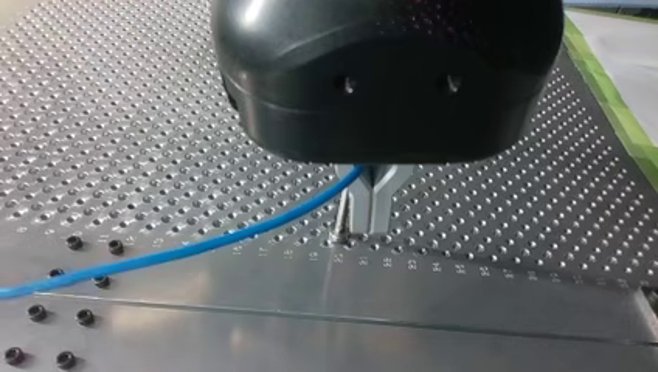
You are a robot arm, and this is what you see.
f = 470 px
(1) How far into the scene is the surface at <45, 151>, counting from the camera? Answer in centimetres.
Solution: about 41.9 cm
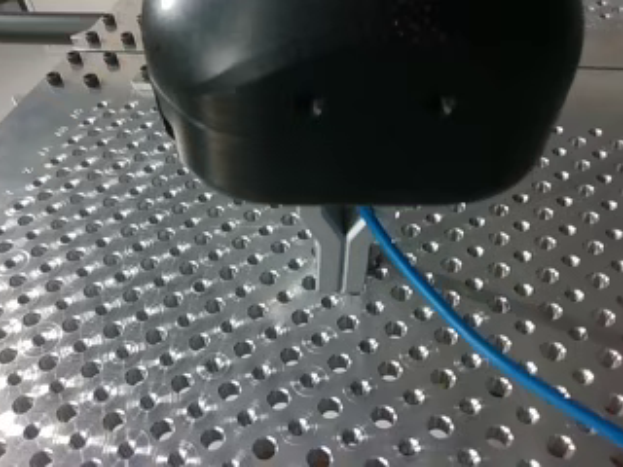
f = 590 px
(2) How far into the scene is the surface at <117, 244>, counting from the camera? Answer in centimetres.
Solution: about 29.5 cm
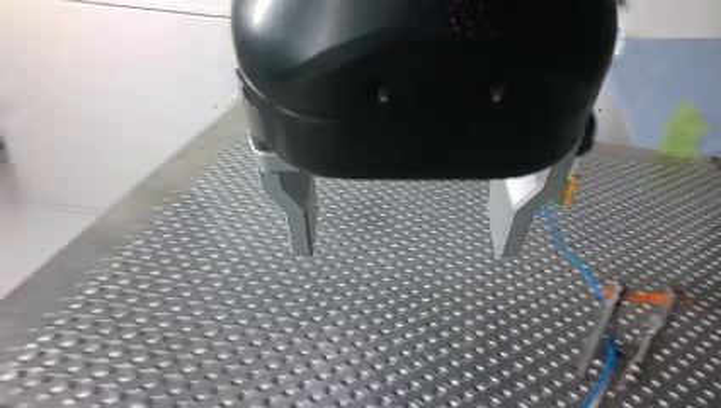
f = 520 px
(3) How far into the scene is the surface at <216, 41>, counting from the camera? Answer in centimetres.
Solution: about 136.5 cm
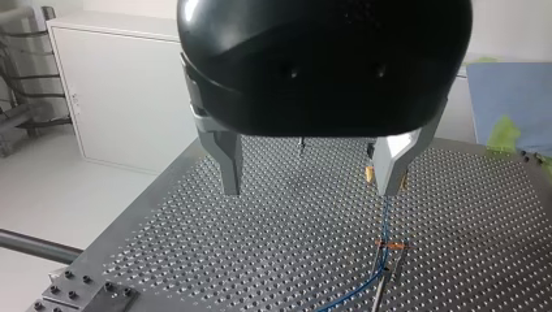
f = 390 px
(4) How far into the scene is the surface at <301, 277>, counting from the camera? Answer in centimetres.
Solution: about 60.8 cm
